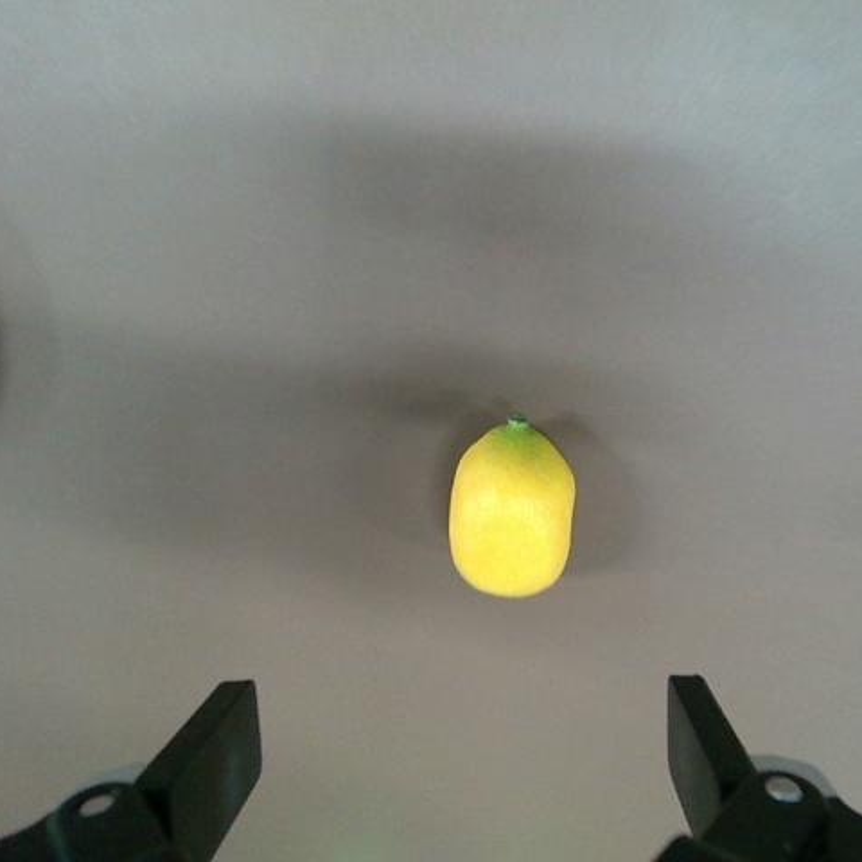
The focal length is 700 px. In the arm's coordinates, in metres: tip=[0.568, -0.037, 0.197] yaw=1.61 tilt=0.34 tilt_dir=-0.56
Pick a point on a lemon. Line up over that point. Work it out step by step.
Lemon: at (512, 494)
Going straight down, the gripper lands at: (560, 408)
Gap right in the picture ~ -0.014 m
Gap up in the picture ~ -0.017 m
Picture right, in the arm's axes = (cos(yaw), sin(yaw)) = (cos(1.61), sin(1.61)) = (-0.039, 0.999)
Picture up, in the arm's axes = (-sin(yaw), cos(yaw)) = (-0.999, -0.039)
Move = gap right * picture right + gap up * picture up = -0.014 * (-0.039, 0.999) + (-0.017) * (-0.999, -0.039) = (0.018, -0.013) m
Target = tip + move = (0.568, -0.037) + (0.018, -0.013) = (0.586, -0.050) m
Distance to move = sqrt(0.018**2 + (-0.013)**2) = 0.022 m
Lined up already (within 0.02 m)? 0.022 >= 0.02, so no
